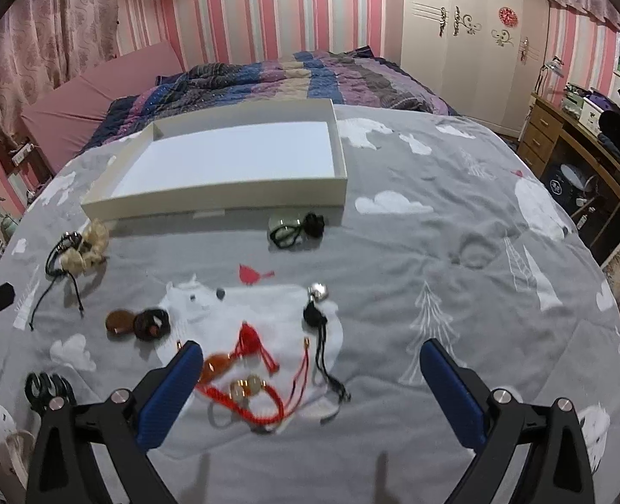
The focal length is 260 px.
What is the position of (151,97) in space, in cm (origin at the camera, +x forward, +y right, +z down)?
(123.6, -99.5, -99.5)

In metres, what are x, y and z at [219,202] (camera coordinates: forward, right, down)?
(0.249, -0.089, -0.049)

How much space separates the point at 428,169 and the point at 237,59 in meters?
2.846

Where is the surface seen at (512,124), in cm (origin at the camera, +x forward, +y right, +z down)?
(191.6, 212.4, -137.3)

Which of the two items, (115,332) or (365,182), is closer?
(115,332)

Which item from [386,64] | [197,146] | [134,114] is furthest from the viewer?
[386,64]

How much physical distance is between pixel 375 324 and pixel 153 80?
2709 millimetres

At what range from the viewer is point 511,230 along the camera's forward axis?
23.3 centimetres

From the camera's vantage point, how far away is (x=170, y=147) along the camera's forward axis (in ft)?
1.206

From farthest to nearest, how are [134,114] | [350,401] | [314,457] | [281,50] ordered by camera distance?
[281,50] → [134,114] → [350,401] → [314,457]

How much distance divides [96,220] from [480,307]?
0.382 meters

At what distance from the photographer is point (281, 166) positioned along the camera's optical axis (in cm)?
30.3

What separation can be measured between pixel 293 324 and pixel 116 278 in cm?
18.1

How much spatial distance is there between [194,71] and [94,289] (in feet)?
6.330

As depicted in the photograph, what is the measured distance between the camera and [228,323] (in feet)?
0.587

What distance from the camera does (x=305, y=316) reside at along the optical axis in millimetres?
179

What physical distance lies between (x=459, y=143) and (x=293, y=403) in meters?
0.423

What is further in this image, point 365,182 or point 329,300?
point 365,182

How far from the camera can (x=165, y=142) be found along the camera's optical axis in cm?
38.2

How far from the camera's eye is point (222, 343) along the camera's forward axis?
0.169 metres

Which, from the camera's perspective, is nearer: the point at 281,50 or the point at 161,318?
the point at 161,318

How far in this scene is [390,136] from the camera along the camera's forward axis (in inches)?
13.71

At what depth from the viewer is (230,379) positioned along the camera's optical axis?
0.502 ft
